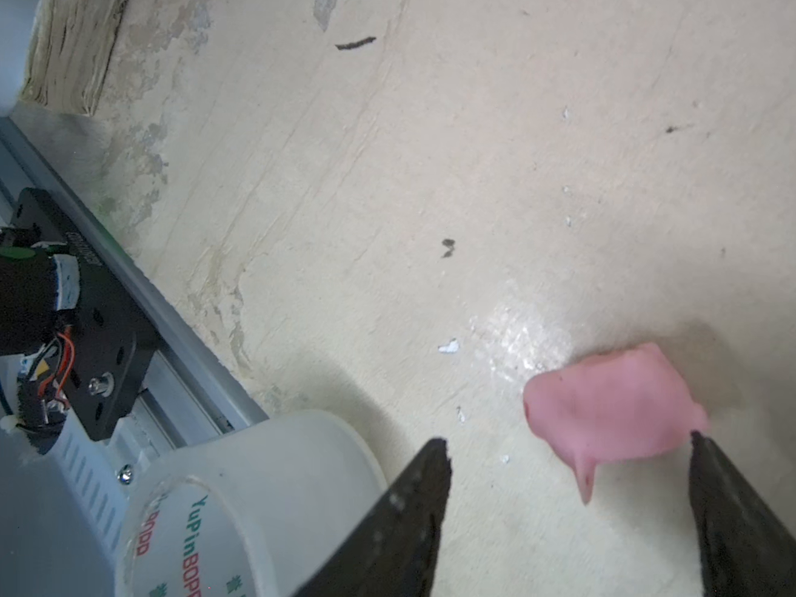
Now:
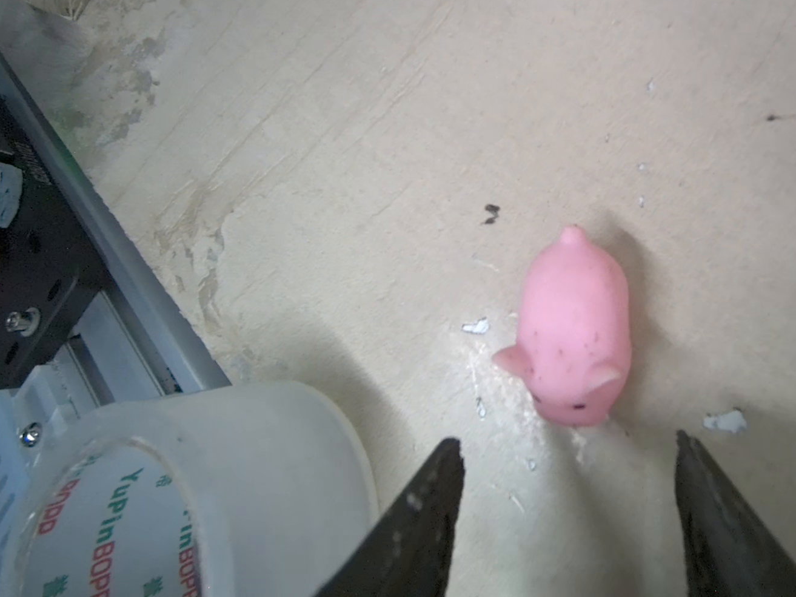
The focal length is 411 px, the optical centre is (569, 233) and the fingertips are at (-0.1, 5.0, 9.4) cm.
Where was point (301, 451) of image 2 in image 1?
[322, 469]
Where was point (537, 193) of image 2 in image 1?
[483, 224]
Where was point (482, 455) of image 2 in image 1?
[467, 454]
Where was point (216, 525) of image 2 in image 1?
[257, 537]
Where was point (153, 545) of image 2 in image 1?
[230, 551]
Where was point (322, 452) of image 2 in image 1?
[340, 467]
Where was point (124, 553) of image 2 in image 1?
[207, 560]
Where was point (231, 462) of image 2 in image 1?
[265, 486]
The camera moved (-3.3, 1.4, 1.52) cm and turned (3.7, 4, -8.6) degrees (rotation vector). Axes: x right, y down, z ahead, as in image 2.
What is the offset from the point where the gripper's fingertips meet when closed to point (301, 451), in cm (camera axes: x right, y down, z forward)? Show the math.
In image 1: (322, 469)
Lens distortion: small
Corrected for the turn = (322, 469) rotated by (-3.7, -4, 8.6) degrees = (232, 473)
Parallax in x = 232 - 301 = -69 px
Pixels from centre = 232 - 569 = -337 px
Depth = (focal length * move right - pixels from centre * move ahead) / parallax = (411 * (-3.3) - (-337) * 1.52) / (-69) = (-1356.3 - (-512.24)) / (-69) = -844.06 / (-69) = 12.2 cm
Right of the camera ~ -7.9 cm
Down from the camera ~ 6.1 cm
From the fingertips = (right, down, depth) - fingertips = (-7.9, 6.1, 12.2) - (-0.1, 5.0, 9.4) = (-7.8, 1.1, 2.8) cm
Would closing now pinch that exact spot? no
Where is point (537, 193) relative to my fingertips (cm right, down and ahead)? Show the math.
In image 1: (483, 224)
Lens distortion: small
Corrected for the turn = (483, 224) rotated by (-3.7, -4, 8.6) degrees = (453, 235)
Parallax in x = 453 - 537 = -84 px
Pixels from centre = 453 - 569 = -116 px
Depth = (focal length * move right - pixels from centre * move ahead) / parallax = (411 * (-3.3) - (-116) * 1.52) / (-84) = (-1356.3 - (-176.32)) / (-84) = -1179.98 / (-84) = 14.0 cm
Right of the camera = (x - centre x) * depth / focal length = (537 - 569) * 14.0 / 411 = -1.1 cm
Down from the camera = (y - centre y) * depth / focal length = (193 - 233) * 14.0 / 411 = -1.4 cm
From the fingertips = (right, down, depth) - fingertips = (-1.1, -1.4, 14.0) - (-0.1, 5.0, 9.4) = (-1.0, -6.4, 4.6) cm
Would closing now pinch that exact spot? no
